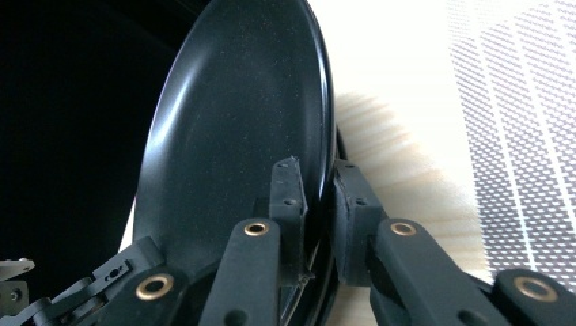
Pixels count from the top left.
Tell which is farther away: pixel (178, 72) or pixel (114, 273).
pixel (178, 72)
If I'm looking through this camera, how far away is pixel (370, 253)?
7.4 cm
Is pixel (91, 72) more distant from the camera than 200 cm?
nope
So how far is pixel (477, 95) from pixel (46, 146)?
126.6 cm
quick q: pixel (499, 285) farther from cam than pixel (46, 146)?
nope
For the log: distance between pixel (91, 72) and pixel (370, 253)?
139.9 cm
